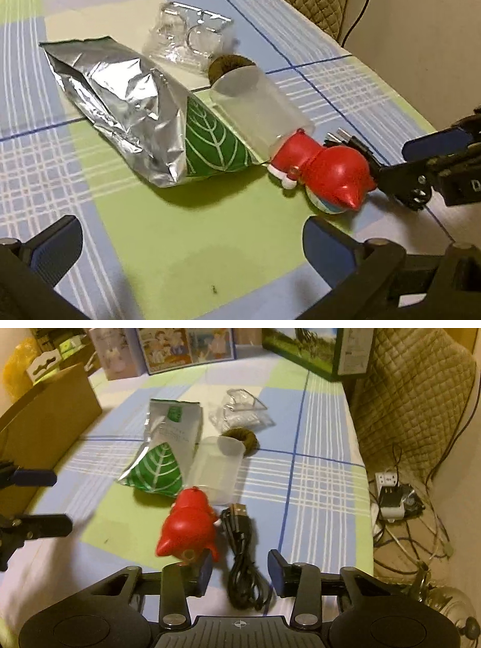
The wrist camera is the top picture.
Hey, how wide's the silver foil bag @ x=121, y=105 in inches? Tell me briefly. 2.5 inches, roughly.
Camera distance of the silver foil bag @ x=121, y=105 in inches? Tell me briefly. Somewhere near 10.6 inches.
